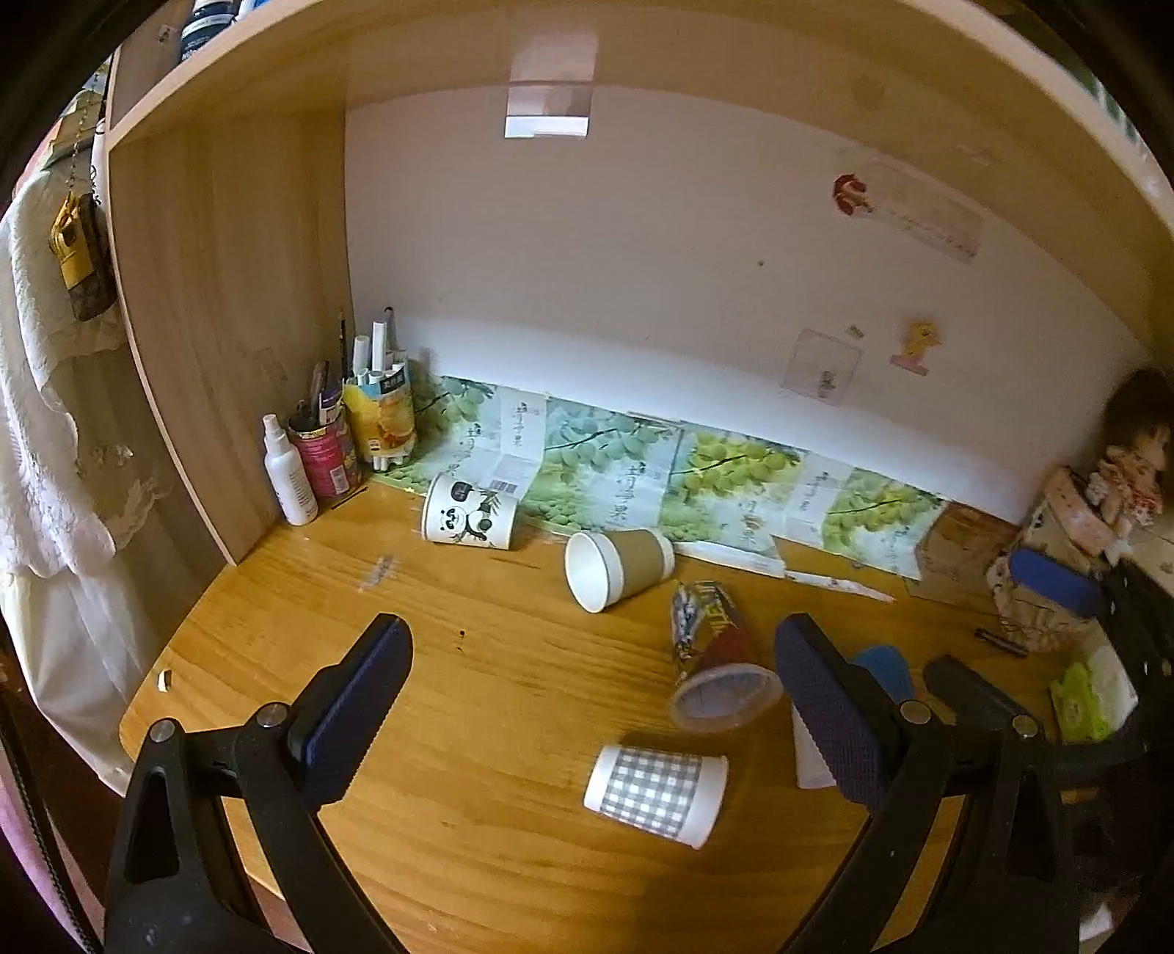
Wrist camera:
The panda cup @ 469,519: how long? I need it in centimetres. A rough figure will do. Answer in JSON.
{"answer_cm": 9}
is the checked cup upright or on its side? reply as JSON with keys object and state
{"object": "checked cup", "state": "on its side"}
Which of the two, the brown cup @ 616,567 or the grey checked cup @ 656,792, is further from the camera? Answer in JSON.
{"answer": "brown cup"}
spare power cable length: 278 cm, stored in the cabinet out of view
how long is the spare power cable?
The spare power cable is 278 cm long.
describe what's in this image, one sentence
A black two-fingered gripper is over a wooden desk with several cups on it, a white bottle and pen holders in the back left corner, and a doll on the right.
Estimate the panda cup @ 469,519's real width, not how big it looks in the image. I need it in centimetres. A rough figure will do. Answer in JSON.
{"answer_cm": 6}
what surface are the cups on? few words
a wooden desk top
